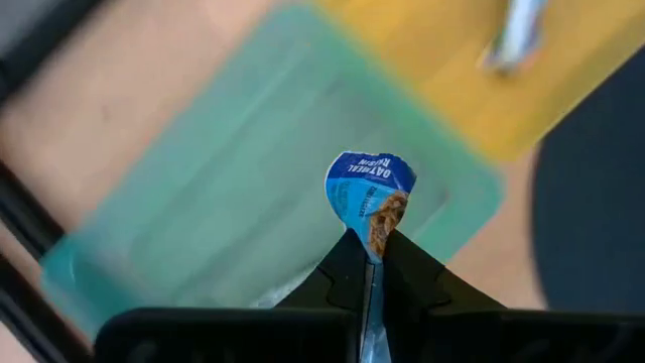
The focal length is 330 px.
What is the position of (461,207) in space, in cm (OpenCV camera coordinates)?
(11.0, 1.8, 26.4)

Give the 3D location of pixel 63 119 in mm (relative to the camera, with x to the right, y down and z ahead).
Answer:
(-230, -57, 284)

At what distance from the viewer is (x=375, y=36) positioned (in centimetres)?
27.0

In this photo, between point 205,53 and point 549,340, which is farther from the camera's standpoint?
point 205,53

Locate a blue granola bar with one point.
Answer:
(372, 192)

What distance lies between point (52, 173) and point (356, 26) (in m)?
0.292

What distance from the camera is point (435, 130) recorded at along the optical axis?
0.266 meters

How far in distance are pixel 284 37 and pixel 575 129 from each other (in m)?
0.250

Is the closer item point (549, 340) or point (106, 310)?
point (549, 340)

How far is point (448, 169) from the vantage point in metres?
0.265

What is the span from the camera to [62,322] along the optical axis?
273 mm

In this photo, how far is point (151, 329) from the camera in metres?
0.035

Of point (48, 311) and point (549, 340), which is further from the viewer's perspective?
point (48, 311)

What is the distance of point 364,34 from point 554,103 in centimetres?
16.5

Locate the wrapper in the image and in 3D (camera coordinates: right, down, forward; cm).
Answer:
(368, 168), at (1.3, -0.5, 9.5)

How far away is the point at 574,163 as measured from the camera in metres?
0.259

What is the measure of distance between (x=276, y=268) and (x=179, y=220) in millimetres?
92

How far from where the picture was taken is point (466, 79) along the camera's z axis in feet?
0.872

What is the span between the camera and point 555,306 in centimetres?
25.6
